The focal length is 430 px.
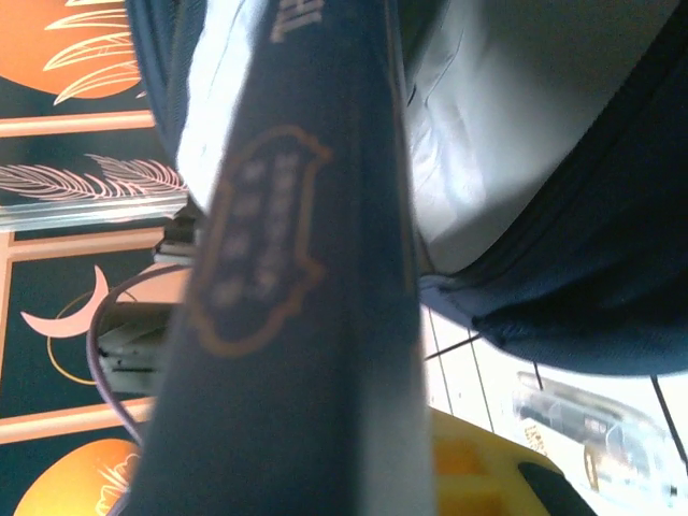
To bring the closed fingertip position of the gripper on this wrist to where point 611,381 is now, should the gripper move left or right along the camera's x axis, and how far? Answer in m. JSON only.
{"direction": "right", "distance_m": 0.141}

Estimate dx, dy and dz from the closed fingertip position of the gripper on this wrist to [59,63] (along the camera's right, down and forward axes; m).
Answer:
(-0.378, -0.297, 0.463)

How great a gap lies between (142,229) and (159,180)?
0.12 metres

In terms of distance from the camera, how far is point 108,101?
637 millimetres

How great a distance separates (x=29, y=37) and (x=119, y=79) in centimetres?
11.0

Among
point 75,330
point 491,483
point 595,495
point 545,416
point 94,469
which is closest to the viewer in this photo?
point 491,483

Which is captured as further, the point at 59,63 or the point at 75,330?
the point at 75,330

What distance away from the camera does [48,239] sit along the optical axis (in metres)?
0.88

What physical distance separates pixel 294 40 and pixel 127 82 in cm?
66.5

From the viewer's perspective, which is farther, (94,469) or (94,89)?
(94,89)

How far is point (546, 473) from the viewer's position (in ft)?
0.21

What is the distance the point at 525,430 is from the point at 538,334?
0.19m

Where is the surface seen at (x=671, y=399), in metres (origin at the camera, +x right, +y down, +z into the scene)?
(0.148, 0.062, 0.190)

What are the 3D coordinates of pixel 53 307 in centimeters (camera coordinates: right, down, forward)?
(-58.0, 9.1, 83.9)

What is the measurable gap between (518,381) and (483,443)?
281mm

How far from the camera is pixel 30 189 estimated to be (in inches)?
31.29

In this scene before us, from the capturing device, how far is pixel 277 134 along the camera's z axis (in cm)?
5.8

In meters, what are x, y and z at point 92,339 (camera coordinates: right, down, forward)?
(-0.186, 0.057, 0.312)

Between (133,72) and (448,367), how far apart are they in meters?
0.58

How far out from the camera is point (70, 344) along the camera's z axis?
0.82m

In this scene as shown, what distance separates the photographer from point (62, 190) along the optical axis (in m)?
0.82

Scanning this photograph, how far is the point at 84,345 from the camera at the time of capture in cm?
82.4

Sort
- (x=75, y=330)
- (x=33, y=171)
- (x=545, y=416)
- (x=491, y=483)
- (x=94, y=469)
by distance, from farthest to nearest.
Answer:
(x=75, y=330) > (x=33, y=171) > (x=545, y=416) > (x=94, y=469) > (x=491, y=483)

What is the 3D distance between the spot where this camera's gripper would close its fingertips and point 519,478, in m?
0.04

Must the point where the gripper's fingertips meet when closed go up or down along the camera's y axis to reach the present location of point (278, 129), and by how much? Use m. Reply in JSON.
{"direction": "up", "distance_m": 0.053}

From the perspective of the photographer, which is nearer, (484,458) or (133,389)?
(484,458)

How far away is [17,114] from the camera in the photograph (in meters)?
0.62
